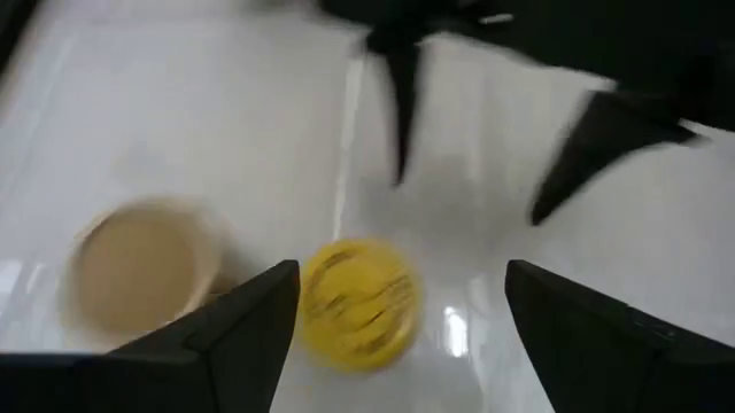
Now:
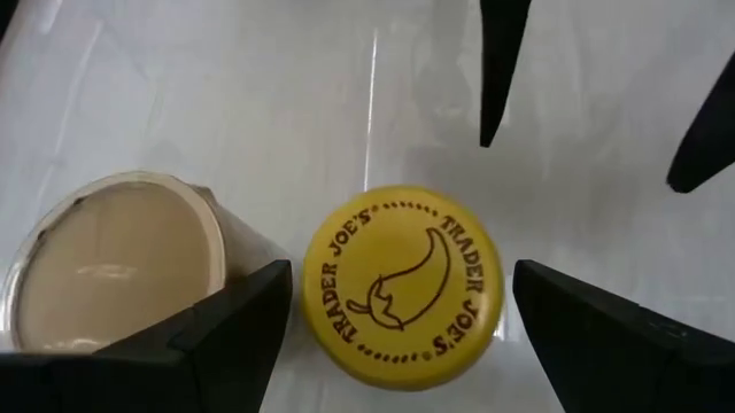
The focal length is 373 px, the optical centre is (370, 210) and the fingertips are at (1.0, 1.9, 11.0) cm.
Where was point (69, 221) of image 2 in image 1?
[98, 235]
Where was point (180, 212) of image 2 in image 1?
[175, 236]
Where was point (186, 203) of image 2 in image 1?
[179, 229]
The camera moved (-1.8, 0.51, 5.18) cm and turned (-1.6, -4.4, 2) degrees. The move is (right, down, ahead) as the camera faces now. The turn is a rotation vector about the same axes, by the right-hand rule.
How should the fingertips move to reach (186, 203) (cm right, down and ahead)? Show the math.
Match in image 1: (179, 229)
Lens distortion: small, but the shift is too small to rely on once the turn is undone
Depth ≈ 9.0 cm
Right of the camera = (x - centre x) * depth / focal length = (186 - 370) * 9.0 / 373 = -4.4 cm
Down from the camera = (y - centre y) * depth / focal length = (203 - 210) * 9.0 / 373 = -0.2 cm
Offset = (right, down, depth) - fingertips = (-4.4, -0.2, 9.0) - (1.0, 1.9, 11.0) = (-5.4, -2.1, -2.0) cm
Is that point where the fingertips would close? no
